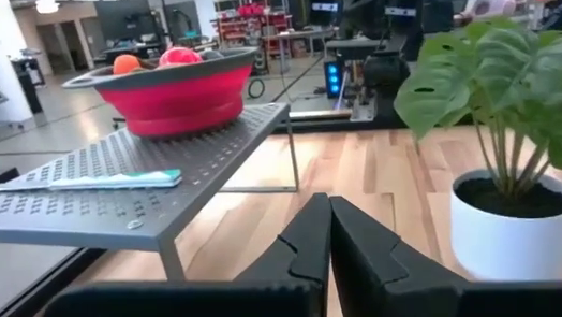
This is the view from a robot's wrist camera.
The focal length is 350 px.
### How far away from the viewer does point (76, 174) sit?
~1.2 feet

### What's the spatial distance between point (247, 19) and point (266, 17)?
~0.7 feet

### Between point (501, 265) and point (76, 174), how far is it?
~1.3 feet

